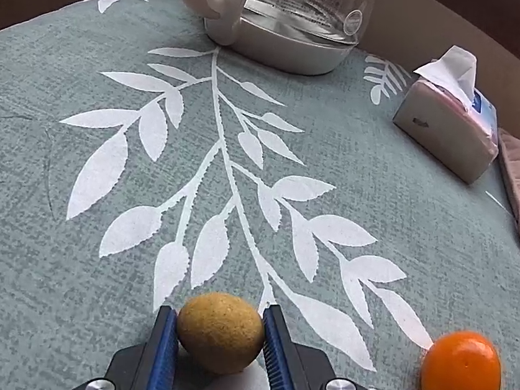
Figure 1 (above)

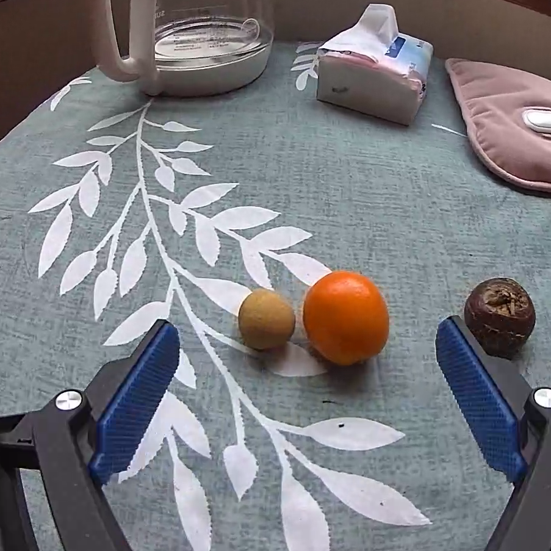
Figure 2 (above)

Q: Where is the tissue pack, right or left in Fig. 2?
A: right
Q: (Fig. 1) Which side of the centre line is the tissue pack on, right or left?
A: right
